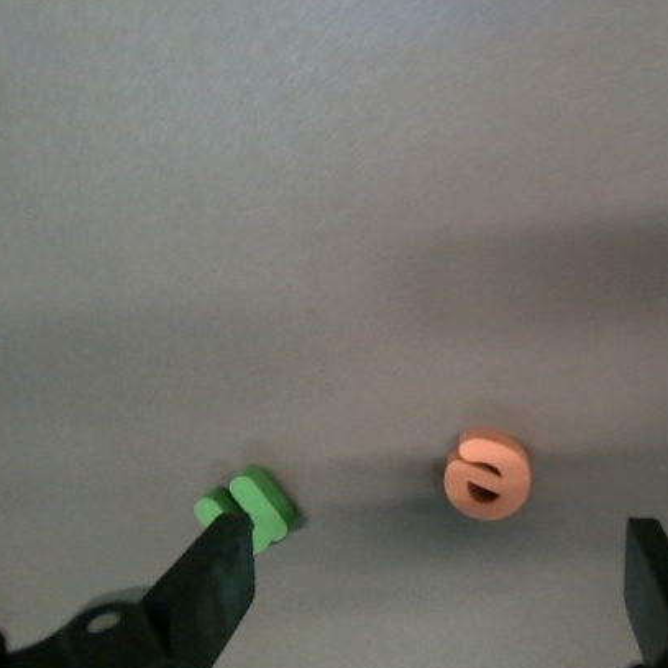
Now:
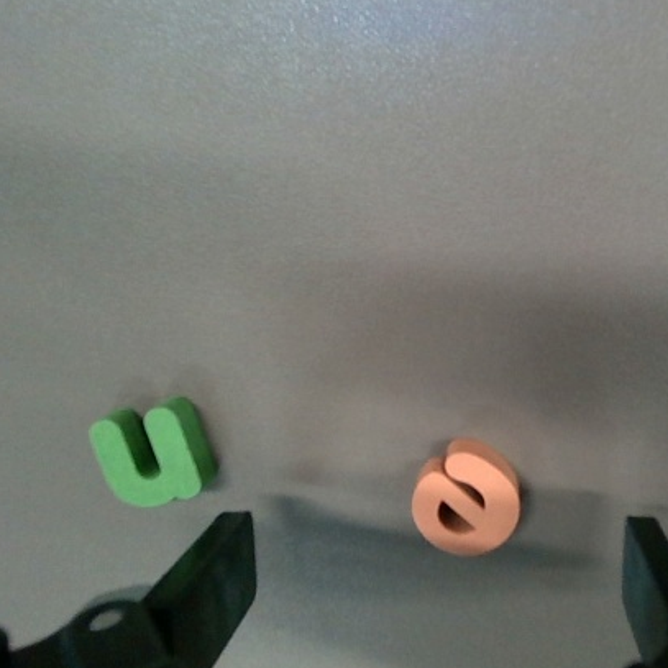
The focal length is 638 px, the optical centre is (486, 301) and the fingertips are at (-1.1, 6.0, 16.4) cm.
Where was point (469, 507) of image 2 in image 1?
[490, 480]
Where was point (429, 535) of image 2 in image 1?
[465, 510]
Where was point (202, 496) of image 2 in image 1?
[291, 535]
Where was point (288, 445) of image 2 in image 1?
[343, 475]
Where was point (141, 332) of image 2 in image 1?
[208, 425]
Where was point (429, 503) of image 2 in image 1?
[458, 485]
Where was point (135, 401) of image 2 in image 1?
[220, 479]
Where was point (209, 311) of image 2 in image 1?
[250, 394]
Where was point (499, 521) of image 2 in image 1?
[516, 486]
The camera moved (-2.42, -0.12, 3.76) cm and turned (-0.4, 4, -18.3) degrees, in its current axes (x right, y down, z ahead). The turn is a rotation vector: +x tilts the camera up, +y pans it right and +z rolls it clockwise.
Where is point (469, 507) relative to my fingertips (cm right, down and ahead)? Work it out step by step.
In image 1: (490, 480)
Lens distortion: small
With the camera's turn undone = (490, 480) rotated by (0.4, -4, 18.3) degrees = (390, 461)
Parallax in x = 390 - 469 = -79 px
Pixels from centre = 390 - 486 = -96 px
Depth = (focal length * move right - pixels from centre * move ahead) / parallax = (638 * (-2.42) - (-96) * 3.76) / (-79) = (-1543.96 - (-360.96)) / (-79) = -1183 / (-79) = 15.0 cm
Right of the camera = (x - centre x) * depth / focal length = (469 - 486) * 15.0 / 638 = -0.4 cm
Down from the camera = (y - centre y) * depth / focal length = (507 - 301) * 15.0 / 638 = 4.8 cm
Offset = (right, down, depth) - fingertips = (-0.4, 4.8, 15.0) - (-1.1, 6.0, 16.4) = (0.7, -1.2, -1.4) cm
If I closed now, would that point be between the fingertips? maybe
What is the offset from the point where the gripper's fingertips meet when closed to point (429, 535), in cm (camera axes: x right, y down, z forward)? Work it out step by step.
In image 1: (465, 510)
Lens distortion: small
With the camera's turn undone = (465, 510) rotated by (0.4, -4, 18.3) degrees = (357, 483)
Parallax in x = 357 - 429 = -72 px
Pixels from centre = 357 - 486 = -129 px
Depth = (focal length * move right - pixels from centre * move ahead) / parallax = (638 * (-2.42) - (-129) * 3.76) / (-72) = (-1543.96 - (-485.04)) / (-72) = -1058.92 / (-72) = 14.7 cm
Right of the camera = (x - centre x) * depth / focal length = (429 - 486) * 14.7 / 638 = -1.3 cm
Down from the camera = (y - centre y) * depth / focal length = (535 - 301) * 14.7 / 638 = 5.4 cm
Offset = (right, down, depth) - fingertips = (-1.3, 5.4, 14.7) - (-1.1, 6.0, 16.4) = (-0.2, -0.6, -1.7) cm
If I closed now, would that point be between the fingertips? yes
